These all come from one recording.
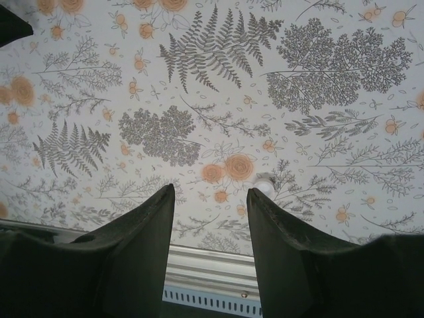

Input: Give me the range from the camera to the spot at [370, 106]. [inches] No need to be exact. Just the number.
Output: 12
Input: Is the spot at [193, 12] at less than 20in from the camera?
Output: yes
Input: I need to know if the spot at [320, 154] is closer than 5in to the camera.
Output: no
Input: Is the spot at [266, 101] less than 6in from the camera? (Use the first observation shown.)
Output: no
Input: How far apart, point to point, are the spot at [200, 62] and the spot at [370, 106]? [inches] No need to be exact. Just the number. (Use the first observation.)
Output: 8
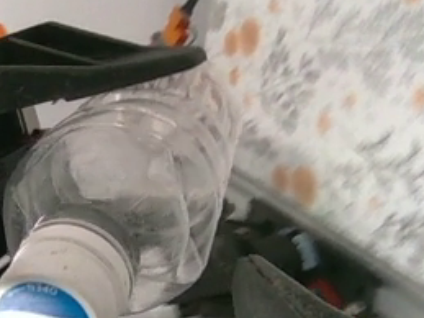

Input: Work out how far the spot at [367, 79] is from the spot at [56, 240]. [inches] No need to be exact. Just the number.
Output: 17
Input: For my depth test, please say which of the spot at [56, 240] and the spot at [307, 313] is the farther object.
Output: spot at [56, 240]
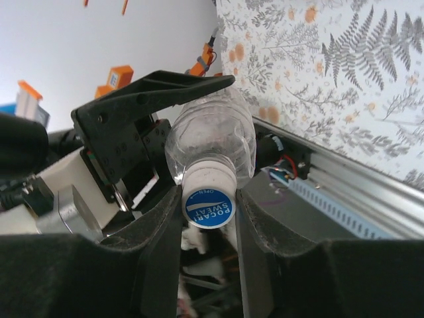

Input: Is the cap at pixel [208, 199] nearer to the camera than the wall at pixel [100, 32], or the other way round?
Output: cap
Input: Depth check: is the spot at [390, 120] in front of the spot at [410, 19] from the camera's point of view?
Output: no
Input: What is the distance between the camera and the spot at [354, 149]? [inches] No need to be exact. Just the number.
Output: 16
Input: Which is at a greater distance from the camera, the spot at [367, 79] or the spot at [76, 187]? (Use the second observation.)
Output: spot at [367, 79]
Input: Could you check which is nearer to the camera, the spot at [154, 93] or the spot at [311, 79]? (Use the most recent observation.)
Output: spot at [154, 93]
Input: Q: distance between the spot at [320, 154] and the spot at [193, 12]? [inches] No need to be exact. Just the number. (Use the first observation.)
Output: 9
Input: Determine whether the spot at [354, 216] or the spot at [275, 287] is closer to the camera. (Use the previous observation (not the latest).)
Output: spot at [275, 287]
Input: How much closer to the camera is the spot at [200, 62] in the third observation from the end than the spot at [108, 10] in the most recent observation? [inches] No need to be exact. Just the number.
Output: 11
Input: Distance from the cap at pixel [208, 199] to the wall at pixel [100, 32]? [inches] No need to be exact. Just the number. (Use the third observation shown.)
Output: 26
